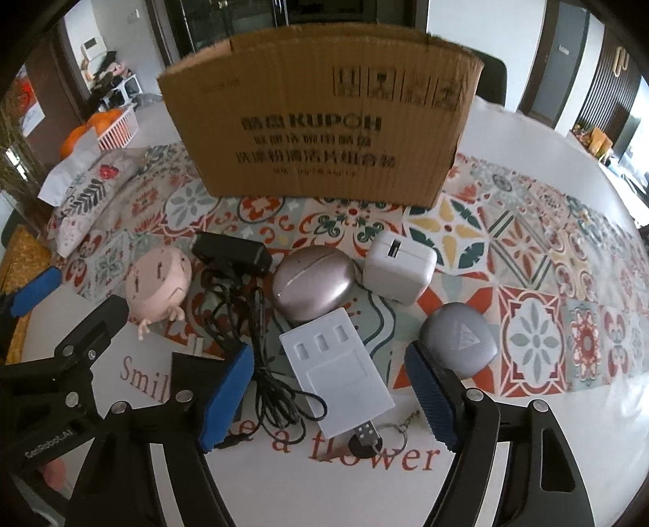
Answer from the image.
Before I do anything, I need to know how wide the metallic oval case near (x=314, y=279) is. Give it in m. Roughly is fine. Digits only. 0.06
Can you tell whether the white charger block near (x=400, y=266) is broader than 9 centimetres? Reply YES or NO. NO.
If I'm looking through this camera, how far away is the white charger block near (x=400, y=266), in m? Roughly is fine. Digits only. 0.15
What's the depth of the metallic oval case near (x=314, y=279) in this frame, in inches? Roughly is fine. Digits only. 6
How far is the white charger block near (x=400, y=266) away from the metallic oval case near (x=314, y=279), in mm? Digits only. 56
